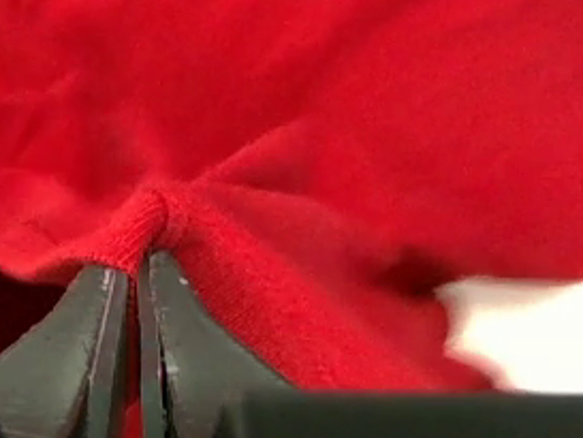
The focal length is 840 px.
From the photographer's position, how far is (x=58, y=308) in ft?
0.350

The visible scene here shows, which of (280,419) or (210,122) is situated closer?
(280,419)

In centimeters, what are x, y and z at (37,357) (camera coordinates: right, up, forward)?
(-2.8, -1.5, 9.1)

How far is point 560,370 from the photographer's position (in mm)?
393

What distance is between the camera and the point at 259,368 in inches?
3.64

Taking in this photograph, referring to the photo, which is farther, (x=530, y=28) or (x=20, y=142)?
(x=530, y=28)

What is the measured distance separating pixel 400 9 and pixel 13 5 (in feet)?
0.588

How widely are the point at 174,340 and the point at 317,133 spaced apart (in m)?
0.294

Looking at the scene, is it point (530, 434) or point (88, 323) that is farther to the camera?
point (88, 323)

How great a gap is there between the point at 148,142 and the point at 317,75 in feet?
0.270

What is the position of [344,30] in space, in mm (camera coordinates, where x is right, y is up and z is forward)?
(24, 86, 389)

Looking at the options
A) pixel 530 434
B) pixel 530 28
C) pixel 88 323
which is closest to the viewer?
pixel 530 434

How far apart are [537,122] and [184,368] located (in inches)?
12.82

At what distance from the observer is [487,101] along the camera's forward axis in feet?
1.278

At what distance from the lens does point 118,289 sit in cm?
11.6

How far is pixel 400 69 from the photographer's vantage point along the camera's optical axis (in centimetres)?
39.1

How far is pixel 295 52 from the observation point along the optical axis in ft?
1.267

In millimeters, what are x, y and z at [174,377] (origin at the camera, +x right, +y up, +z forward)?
(-12, -16, 84)

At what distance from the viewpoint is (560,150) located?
0.389 metres

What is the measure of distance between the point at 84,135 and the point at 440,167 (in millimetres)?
157

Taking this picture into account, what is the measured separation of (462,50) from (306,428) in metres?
0.368

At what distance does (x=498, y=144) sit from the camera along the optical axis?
388 mm

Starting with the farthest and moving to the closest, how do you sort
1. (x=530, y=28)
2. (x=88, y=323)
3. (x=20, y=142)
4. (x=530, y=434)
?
(x=530, y=28) > (x=20, y=142) > (x=88, y=323) > (x=530, y=434)
